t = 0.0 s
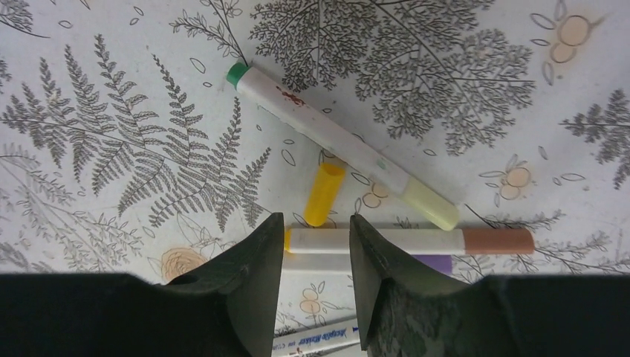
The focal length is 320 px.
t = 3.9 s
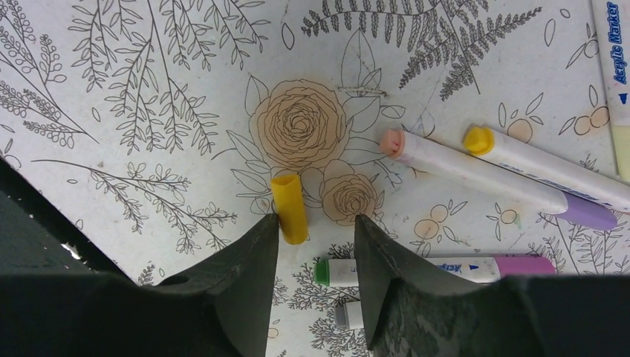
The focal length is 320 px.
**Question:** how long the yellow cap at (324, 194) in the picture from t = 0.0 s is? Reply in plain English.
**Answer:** The length of the yellow cap at (324, 194) in the picture from t = 0.0 s is about 3.3 cm.

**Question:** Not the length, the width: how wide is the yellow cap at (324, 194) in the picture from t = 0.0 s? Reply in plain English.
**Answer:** Edge to edge, the yellow cap at (324, 194) in the picture from t = 0.0 s spans 1.2 cm.

